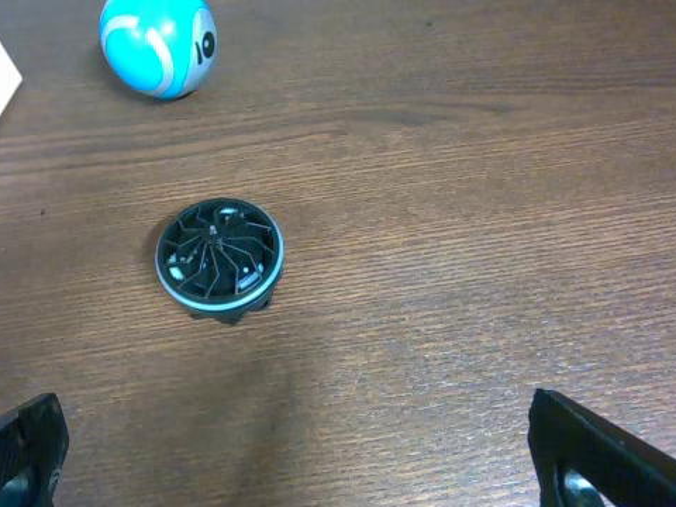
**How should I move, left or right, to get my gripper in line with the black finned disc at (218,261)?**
left

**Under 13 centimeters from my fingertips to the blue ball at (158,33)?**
no

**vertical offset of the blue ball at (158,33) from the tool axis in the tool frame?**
7.6 centimeters up

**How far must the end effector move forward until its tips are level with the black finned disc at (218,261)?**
9.4 centimeters

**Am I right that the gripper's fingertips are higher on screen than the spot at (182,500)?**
yes

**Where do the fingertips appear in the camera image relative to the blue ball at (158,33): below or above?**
below

